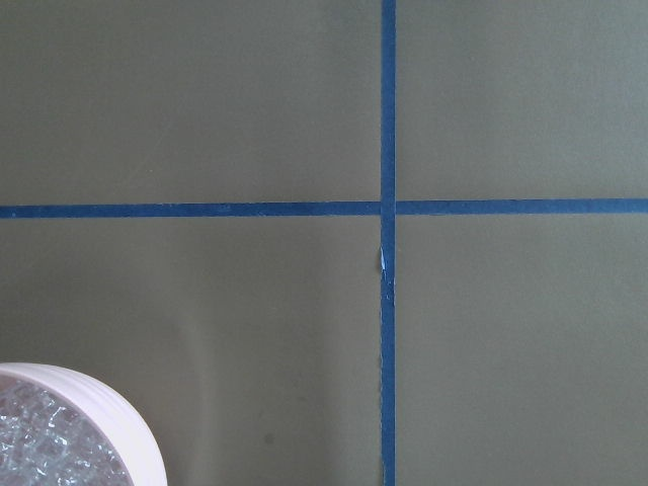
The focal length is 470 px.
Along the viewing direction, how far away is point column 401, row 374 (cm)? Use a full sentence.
In camera coordinates, point column 401, row 374 has a depth of 33.8 centimeters.
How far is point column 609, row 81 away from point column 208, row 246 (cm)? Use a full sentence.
Between point column 609, row 81 and point column 208, row 246, the distance is 30.9 centimeters.
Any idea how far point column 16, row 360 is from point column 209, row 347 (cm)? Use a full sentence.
The distance of point column 16, row 360 from point column 209, row 347 is about 15.5 centimeters.
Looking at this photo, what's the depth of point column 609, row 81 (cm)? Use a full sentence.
The z-distance from the camera to point column 609, row 81 is 32.5 centimeters.
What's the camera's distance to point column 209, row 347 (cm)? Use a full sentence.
By my estimate, point column 209, row 347 is 35.0 centimeters from the camera.
